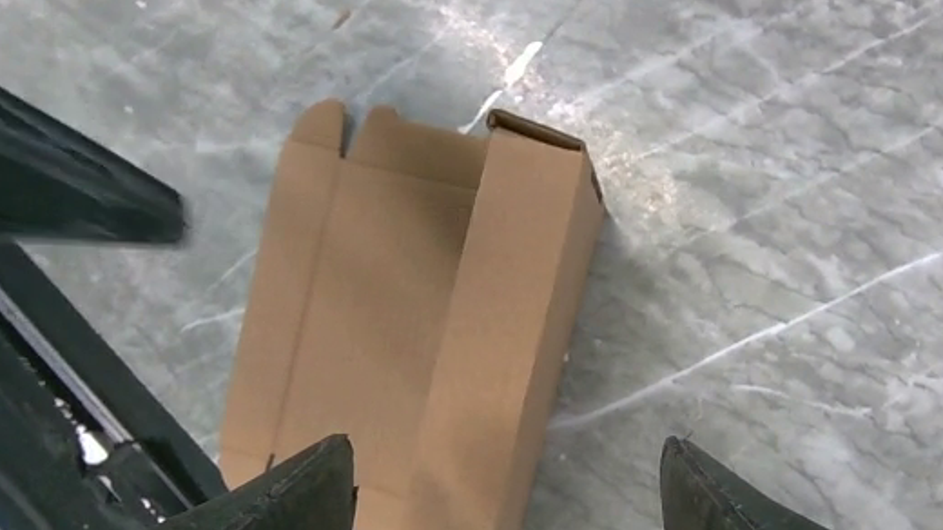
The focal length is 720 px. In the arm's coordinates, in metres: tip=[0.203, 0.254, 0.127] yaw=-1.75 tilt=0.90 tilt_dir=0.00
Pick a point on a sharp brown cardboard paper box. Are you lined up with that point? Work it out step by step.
Sharp brown cardboard paper box: at (427, 253)
Going straight down, the gripper lands at: (590, 418)
Offset right in the picture ≈ -0.061 m
Offset up in the picture ≈ 0.063 m
Picture right, in the arm's axes = (cos(yaw), sin(yaw)) = (cos(-1.75), sin(-1.75)) = (-0.178, -0.984)
Picture up, in the arm's axes = (-sin(yaw), cos(yaw)) = (0.984, -0.178)
Move = offset right · picture right + offset up · picture up = -0.061 · (-0.178, -0.984) + 0.063 · (0.984, -0.178) = (0.073, 0.049) m
Target = tip + move = (0.203, 0.254) + (0.073, 0.049) = (0.276, 0.303) m
Length of the move = √(0.073² + 0.049²) = 0.088 m
Lined up (within 0.02 m)? 0.088 ≥ 0.02, so no
